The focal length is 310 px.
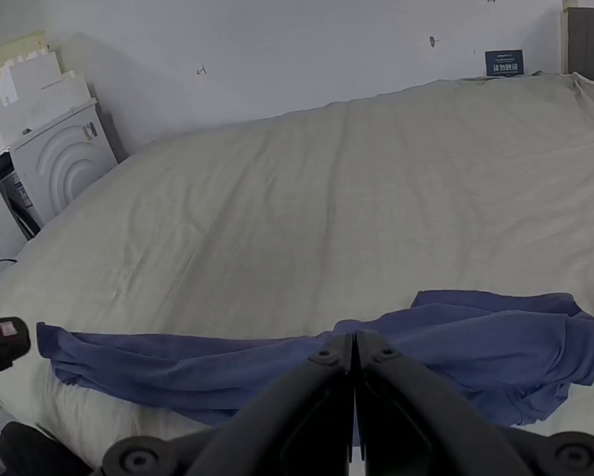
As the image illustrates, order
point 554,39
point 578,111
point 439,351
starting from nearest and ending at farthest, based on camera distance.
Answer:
point 439,351 → point 578,111 → point 554,39

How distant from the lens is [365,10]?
3.023 feet

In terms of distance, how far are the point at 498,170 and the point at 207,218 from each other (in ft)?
1.757

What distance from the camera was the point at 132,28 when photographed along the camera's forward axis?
3.627 ft

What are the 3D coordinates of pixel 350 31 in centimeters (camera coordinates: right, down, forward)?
(17.8, -79.1, 98.5)

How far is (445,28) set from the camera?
34.99 inches

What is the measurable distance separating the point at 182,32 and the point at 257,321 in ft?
4.307

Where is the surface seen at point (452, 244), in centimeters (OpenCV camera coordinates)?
(19.2, 1.2, 34.7)

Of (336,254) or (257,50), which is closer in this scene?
(336,254)

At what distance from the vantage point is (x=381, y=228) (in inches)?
16.33

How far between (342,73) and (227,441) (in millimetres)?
1263

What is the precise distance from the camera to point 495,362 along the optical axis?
0.178 m

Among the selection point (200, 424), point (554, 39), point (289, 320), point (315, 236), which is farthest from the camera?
point (554, 39)

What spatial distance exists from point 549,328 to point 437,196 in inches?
11.79

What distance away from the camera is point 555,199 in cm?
33.4

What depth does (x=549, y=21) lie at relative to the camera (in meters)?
0.724

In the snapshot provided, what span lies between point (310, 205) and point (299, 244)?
9.9 cm

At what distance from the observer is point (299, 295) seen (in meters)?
0.368

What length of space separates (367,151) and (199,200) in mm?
380

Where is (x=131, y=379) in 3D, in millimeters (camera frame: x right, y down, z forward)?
(-173, 144, 268)

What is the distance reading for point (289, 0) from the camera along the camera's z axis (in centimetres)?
95.1

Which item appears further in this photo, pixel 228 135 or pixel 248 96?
pixel 248 96

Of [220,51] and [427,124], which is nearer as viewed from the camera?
[427,124]
